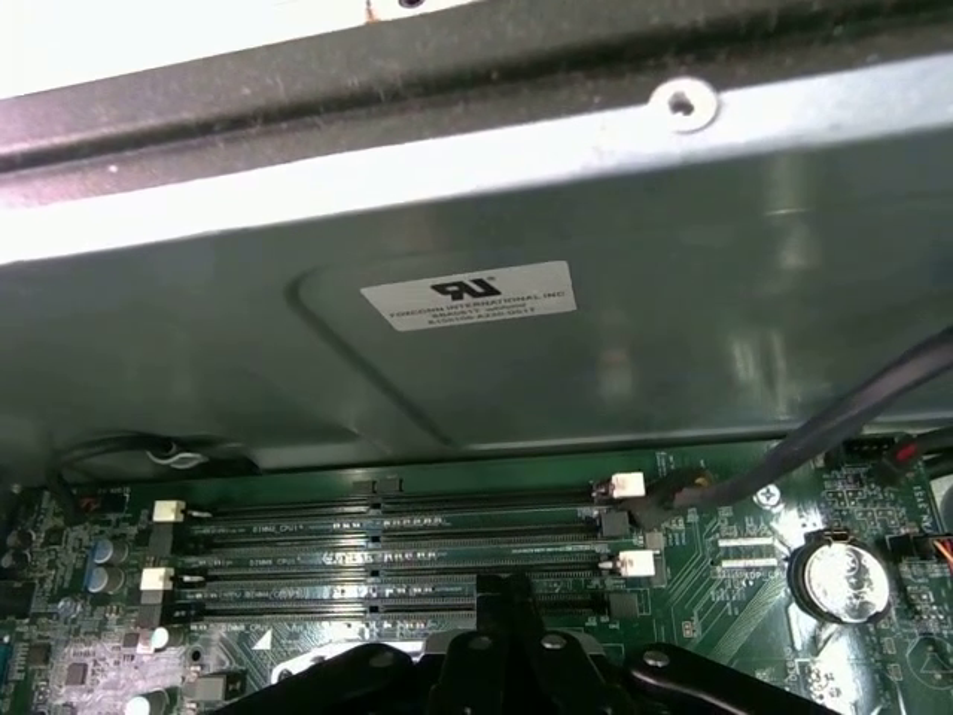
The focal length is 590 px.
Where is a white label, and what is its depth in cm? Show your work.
Position in the image: (521, 291)
Opposite edges: (378, 309), (571, 285)
Size in the image = sqrt((571 - 378)^2 + (309 - 285)^2) = 194 px
True size ≈ 2.9 cm
Depth = focal length * true size / size in the image = 590 * 2.9 / 194 = 8.8 cm
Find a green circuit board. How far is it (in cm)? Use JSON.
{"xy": [300, 565], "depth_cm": 18.2}
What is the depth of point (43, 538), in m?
0.205
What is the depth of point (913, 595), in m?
0.152
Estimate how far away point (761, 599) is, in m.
0.158
